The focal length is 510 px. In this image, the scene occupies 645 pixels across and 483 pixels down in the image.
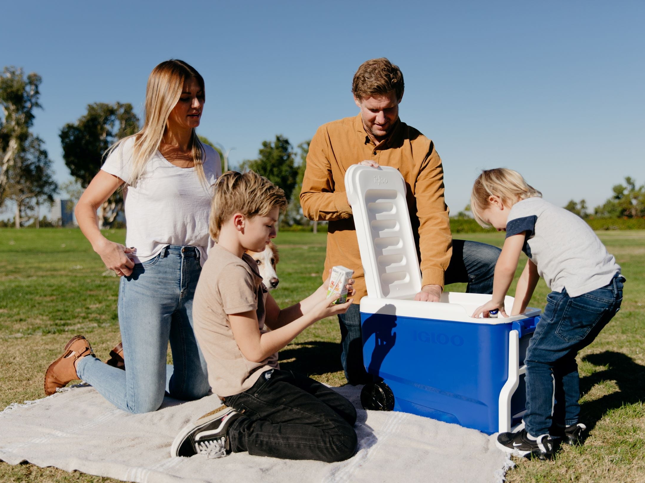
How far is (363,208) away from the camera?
10.8 feet

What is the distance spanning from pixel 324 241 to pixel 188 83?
1113 inches

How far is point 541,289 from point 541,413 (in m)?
7.93

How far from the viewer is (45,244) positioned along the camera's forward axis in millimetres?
26642

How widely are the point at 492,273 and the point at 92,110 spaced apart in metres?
56.9

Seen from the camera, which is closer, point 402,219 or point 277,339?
point 277,339

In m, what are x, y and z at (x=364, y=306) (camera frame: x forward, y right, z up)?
(3.25, 0.27, -0.42)

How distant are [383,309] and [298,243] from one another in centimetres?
2628

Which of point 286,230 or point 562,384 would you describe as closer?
point 562,384

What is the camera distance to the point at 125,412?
10.8 feet

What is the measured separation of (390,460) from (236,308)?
3.48 feet

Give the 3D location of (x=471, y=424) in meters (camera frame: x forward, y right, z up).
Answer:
(2.85, 0.83, -1.02)

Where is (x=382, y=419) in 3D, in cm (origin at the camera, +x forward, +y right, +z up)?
(303, 36, -106)

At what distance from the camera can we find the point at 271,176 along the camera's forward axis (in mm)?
48769

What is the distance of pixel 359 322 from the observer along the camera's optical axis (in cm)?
376

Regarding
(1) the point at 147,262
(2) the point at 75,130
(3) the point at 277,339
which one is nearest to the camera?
(3) the point at 277,339

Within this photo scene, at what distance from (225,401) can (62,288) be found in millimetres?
8531

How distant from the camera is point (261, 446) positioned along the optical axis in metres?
2.56

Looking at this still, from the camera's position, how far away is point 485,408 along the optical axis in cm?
277

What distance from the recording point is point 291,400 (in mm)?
2605

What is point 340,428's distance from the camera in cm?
253

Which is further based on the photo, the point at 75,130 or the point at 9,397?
the point at 75,130

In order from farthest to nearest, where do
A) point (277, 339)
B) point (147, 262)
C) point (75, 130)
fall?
point (75, 130) → point (147, 262) → point (277, 339)
